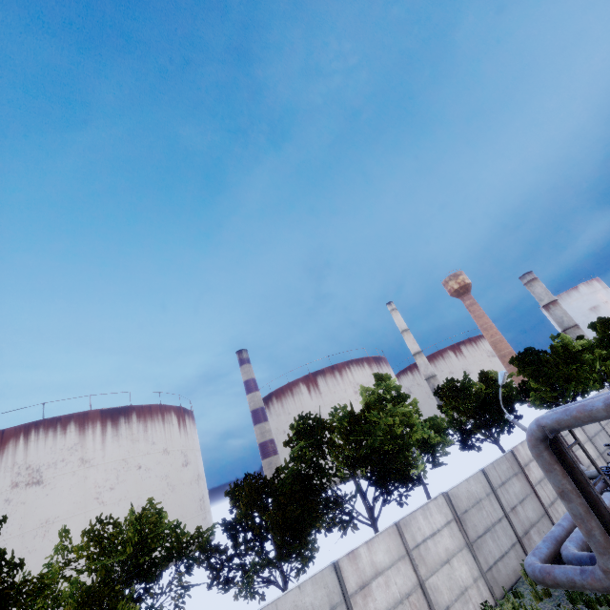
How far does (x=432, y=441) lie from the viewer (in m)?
20.9

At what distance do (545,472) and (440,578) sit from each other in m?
5.38

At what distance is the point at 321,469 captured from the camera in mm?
13445

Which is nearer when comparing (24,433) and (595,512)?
(595,512)

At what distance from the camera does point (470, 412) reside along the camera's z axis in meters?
22.4

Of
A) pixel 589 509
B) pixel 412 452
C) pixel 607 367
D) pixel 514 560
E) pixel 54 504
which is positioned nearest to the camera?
pixel 589 509

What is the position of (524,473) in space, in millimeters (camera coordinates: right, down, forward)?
(11064, 8472, 15359)

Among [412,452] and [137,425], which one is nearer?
[412,452]

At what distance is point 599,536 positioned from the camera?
8594mm

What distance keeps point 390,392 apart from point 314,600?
48.3 ft

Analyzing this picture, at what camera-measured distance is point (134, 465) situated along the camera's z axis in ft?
199

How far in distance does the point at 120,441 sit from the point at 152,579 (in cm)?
5805

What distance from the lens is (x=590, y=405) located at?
8.62 meters

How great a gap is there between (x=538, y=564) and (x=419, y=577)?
3863 mm

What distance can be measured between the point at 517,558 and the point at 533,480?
438cm

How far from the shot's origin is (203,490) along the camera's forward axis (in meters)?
74.8

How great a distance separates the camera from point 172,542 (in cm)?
1316

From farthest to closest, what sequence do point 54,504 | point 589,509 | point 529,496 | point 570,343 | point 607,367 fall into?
1. point 54,504
2. point 570,343
3. point 607,367
4. point 529,496
5. point 589,509

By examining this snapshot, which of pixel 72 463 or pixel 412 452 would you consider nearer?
pixel 412 452

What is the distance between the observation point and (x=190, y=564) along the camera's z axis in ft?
40.1

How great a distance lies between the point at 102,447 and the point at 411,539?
219 feet

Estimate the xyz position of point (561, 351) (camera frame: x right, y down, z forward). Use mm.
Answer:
(22976, 4135, 27281)

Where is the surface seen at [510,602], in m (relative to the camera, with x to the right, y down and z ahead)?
(7.09, 10.28, 10.53)
